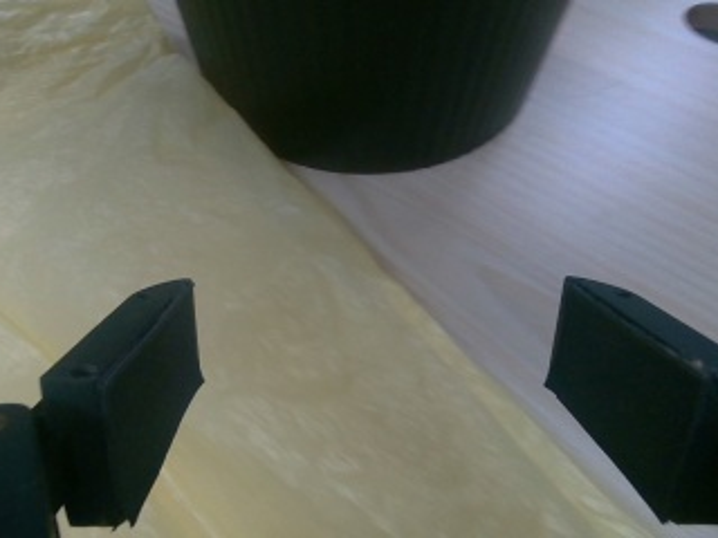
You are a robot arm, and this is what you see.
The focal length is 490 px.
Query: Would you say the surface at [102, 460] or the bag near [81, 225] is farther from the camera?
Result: the bag near [81, 225]
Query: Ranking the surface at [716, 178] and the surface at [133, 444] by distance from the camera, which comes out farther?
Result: the surface at [716, 178]
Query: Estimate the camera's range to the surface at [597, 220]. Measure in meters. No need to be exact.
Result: 0.24 m
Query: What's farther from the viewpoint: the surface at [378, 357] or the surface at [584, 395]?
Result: the surface at [378, 357]
